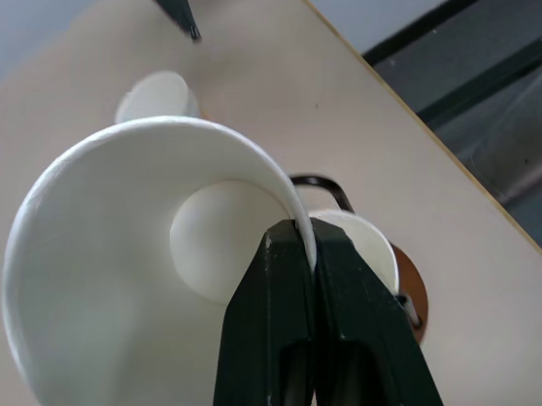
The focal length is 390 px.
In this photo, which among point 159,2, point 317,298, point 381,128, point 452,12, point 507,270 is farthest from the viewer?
point 452,12

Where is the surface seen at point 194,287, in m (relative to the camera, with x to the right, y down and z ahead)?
(-0.028, 0.032, 0.142)

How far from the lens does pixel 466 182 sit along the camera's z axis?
27.7 centimetres

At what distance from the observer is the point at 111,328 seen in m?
0.10

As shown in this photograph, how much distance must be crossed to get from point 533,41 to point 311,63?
3.084 ft

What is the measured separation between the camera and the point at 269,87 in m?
0.36

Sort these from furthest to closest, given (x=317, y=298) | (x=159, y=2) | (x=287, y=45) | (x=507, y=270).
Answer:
1. (x=287, y=45)
2. (x=507, y=270)
3. (x=159, y=2)
4. (x=317, y=298)

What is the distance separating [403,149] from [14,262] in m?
0.28

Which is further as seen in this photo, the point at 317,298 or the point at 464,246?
the point at 464,246

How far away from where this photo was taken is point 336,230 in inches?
3.15

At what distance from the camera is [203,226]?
14.1 cm

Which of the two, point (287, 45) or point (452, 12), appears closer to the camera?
point (287, 45)

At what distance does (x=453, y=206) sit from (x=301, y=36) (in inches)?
8.45

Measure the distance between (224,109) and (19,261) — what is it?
1.040ft

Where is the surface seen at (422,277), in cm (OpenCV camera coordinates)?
(10.3, 5.1, 26.4)

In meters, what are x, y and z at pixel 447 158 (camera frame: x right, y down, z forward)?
(0.131, -0.033, 0.287)

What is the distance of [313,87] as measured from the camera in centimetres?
34.8

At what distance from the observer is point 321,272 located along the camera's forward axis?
6.9 centimetres

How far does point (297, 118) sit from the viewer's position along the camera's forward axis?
0.34m

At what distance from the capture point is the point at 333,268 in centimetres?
6.9

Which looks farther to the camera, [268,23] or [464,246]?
[268,23]

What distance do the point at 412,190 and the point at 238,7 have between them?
27.6 centimetres

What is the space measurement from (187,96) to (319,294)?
247mm
